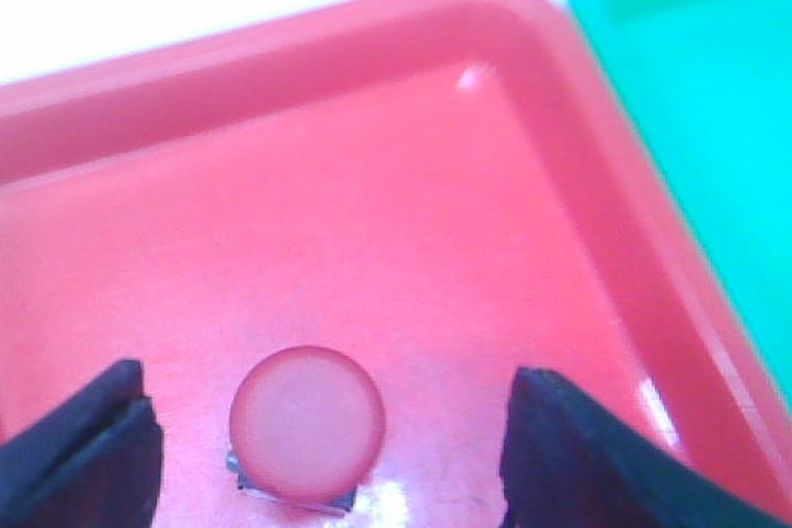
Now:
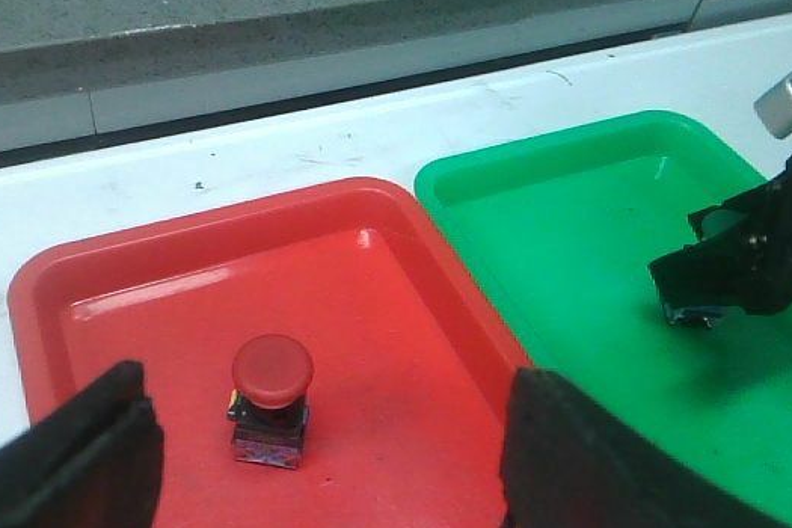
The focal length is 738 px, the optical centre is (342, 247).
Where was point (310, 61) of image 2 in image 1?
out of view
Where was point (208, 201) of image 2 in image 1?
[211, 5]
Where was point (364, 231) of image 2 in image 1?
[472, 66]
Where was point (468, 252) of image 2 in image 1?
[663, 126]
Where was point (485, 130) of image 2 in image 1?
out of view
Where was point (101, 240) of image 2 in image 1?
[14, 89]
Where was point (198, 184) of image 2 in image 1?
out of view
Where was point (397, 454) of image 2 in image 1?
hidden
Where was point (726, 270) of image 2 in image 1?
out of view
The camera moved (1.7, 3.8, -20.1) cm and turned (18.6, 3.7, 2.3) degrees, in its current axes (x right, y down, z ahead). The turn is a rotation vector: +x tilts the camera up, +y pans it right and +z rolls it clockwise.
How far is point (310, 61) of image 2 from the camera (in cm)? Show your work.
Match in image 1: out of view, so can't triangulate
Depth ≈ 58.6 cm
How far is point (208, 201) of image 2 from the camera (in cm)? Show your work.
Match in image 1: (211, 5)
Lens distortion: small
Without the rotation = (211, 5) rotated by (-18.6, -3.7, -2.3) degrees = (164, 257)
Parallax in y = 257 - 201 = 56 px
Pixels from centre = 257 - 247 = 10 px
Depth = (focal length * move down - pixels from centre * move ahead) / parallax = (738 * 3.8 - 10 * (-20.1)) / 56 = (2804.4 - (-201)) / 56 = 3005.4 / 56 = 53.7 cm
